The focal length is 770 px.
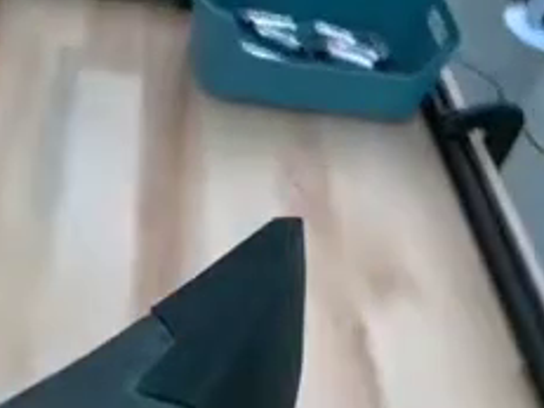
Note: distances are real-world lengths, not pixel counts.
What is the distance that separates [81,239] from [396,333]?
189 millimetres

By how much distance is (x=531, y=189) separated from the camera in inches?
78.85

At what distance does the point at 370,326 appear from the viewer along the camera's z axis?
44.8 cm

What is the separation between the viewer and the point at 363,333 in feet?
1.460

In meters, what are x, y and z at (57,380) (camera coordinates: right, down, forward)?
(-0.018, 0.015, 0.068)

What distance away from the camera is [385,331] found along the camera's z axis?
1.475ft

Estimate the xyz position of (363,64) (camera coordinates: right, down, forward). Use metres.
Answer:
(0.078, -0.116, 0.622)

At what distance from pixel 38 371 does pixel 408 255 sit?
231mm

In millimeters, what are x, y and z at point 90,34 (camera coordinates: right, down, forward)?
(-137, -131, 590)

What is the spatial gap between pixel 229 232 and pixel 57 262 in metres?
0.101

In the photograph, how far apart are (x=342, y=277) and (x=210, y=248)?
0.082 m

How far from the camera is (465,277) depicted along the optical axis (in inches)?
19.45

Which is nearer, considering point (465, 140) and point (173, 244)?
point (173, 244)

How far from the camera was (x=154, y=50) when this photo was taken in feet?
1.947

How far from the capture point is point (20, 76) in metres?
0.538

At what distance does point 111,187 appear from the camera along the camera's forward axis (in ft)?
1.585

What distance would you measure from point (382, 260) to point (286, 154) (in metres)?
0.107

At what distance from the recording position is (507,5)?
9.249 ft

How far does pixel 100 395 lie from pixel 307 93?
0.511m
